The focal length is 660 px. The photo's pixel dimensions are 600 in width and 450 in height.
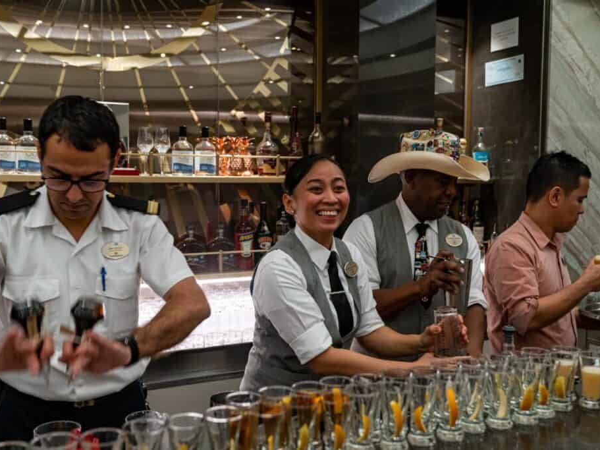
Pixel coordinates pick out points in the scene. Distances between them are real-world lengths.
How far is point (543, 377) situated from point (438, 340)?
377 mm

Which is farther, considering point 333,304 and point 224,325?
point 224,325

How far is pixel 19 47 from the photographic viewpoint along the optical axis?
357 centimetres

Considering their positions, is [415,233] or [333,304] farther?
[415,233]

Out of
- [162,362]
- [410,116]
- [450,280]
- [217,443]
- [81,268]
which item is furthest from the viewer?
[410,116]

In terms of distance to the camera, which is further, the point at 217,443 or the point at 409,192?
the point at 409,192

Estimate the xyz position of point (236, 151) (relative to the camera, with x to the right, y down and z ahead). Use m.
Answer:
(-0.38, -0.44, 4.00)

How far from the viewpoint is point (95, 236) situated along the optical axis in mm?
2072

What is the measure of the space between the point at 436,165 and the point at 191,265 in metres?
1.66

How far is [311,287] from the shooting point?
7.44 feet

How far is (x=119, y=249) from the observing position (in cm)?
210

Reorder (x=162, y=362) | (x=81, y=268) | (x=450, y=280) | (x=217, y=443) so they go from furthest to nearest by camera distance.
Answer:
1. (x=162, y=362)
2. (x=450, y=280)
3. (x=81, y=268)
4. (x=217, y=443)

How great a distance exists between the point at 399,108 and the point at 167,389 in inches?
82.9

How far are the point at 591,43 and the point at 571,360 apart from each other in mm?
3277

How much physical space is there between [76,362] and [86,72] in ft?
8.27

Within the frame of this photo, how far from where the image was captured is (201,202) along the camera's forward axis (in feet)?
13.1

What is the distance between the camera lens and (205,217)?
4015 mm

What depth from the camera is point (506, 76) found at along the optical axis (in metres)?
4.59

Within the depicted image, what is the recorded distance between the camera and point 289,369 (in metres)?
2.24

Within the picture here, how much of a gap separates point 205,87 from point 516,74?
83.4 inches

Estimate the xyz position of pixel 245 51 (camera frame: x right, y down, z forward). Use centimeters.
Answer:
(-34, -108, 414)

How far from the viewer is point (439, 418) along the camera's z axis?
1.71 meters

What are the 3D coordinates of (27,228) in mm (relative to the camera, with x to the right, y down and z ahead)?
(-817, 10, 2005)
